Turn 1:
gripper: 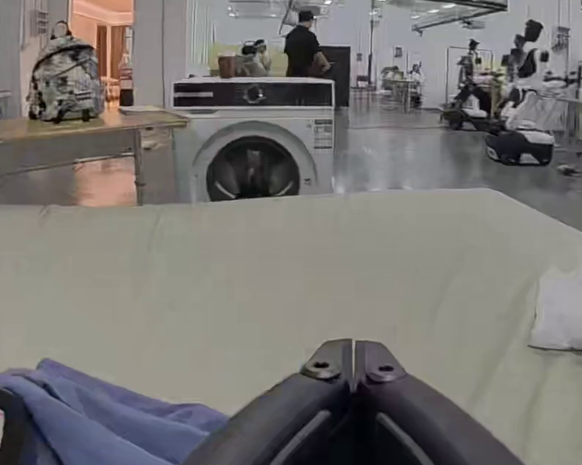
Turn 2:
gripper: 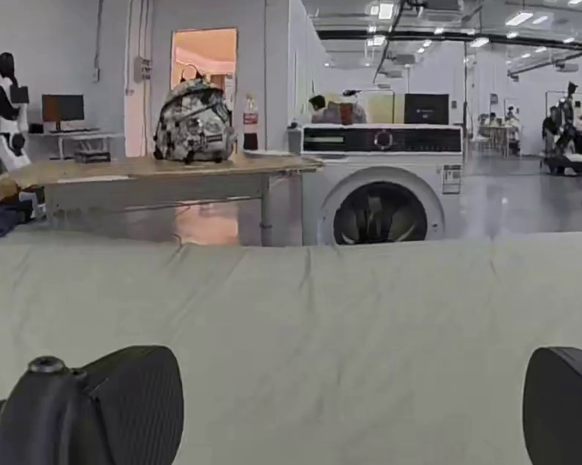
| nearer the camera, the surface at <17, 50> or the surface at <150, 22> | the surface at <17, 50> |
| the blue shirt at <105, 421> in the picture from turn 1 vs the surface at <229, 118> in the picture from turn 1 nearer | the blue shirt at <105, 421> in the picture from turn 1 |
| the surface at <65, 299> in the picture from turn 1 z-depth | 56.0 centimetres |
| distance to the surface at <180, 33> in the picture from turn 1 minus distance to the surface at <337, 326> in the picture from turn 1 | 516.6 centimetres |
